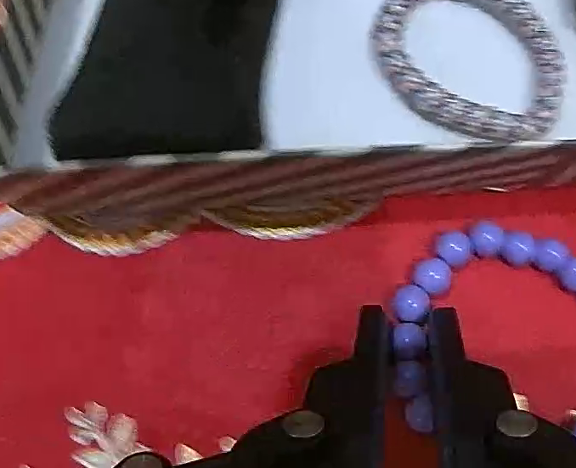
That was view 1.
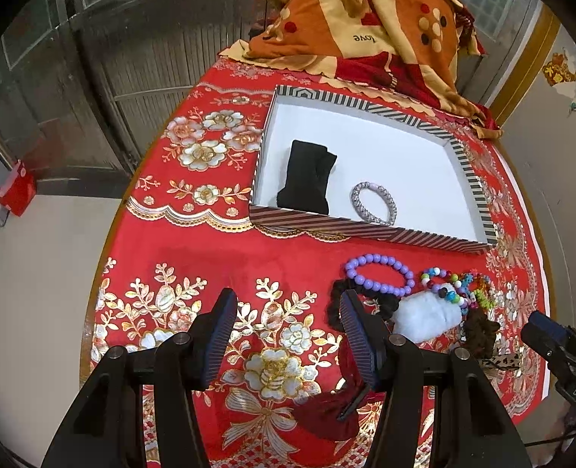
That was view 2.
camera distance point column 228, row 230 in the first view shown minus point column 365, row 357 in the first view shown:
4.1 cm
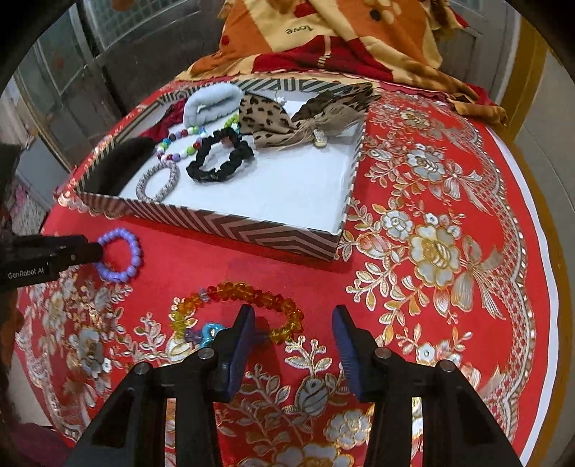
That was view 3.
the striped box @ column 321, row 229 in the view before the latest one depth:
23.0 cm
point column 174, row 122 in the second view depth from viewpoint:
27.9 cm
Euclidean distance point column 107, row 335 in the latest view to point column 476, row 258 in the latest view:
32.1 cm
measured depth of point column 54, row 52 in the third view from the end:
15.6 cm
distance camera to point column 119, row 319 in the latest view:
13.9 cm
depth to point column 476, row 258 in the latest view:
13.8 cm
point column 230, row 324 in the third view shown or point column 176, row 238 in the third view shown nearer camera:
Point column 230, row 324 in the third view shown
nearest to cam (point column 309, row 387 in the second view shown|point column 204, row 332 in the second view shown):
Point column 204, row 332 in the second view shown
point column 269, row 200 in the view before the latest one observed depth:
24.9 cm
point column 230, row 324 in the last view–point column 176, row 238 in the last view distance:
8.8 cm
